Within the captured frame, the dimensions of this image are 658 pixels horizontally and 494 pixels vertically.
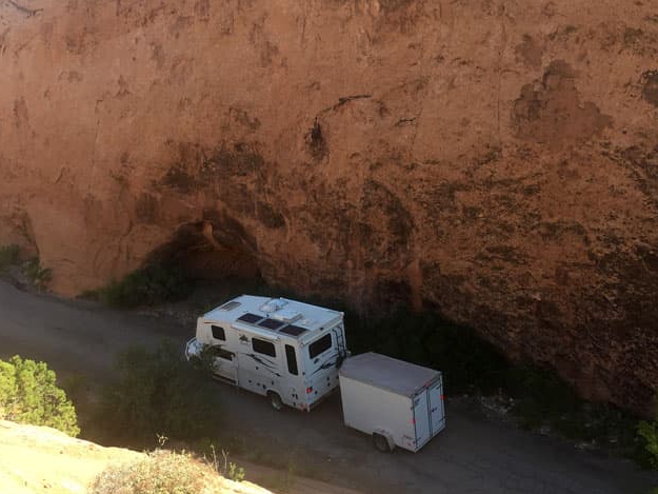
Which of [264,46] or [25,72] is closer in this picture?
[264,46]

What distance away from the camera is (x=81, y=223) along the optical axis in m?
20.6

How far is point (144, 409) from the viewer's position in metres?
12.5

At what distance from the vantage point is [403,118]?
47.0 feet

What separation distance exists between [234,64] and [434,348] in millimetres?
8143

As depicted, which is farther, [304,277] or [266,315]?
[304,277]

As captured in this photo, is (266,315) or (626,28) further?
(266,315)

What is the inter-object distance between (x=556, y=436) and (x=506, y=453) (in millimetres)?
1073

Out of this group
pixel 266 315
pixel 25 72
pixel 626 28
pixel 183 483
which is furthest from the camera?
pixel 25 72

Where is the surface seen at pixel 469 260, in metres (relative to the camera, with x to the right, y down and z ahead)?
(2.83, 0.28, 14.23)

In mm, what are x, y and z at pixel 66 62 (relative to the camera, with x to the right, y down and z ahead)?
(-7546, -5303, 19865)

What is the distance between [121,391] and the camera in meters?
12.8

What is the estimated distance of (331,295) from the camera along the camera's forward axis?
16.7m

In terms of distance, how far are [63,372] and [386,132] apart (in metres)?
9.07

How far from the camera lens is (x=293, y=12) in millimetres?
15561

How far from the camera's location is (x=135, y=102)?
18.5 meters

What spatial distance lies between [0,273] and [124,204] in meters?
5.96

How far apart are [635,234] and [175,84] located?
1143cm

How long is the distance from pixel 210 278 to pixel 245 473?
32.0 ft

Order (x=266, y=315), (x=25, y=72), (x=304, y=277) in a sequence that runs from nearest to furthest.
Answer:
1. (x=266, y=315)
2. (x=304, y=277)
3. (x=25, y=72)

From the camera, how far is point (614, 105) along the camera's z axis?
1178cm

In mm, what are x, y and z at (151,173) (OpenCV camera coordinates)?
(-4815, -1994, 18725)

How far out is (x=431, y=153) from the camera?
1407 cm
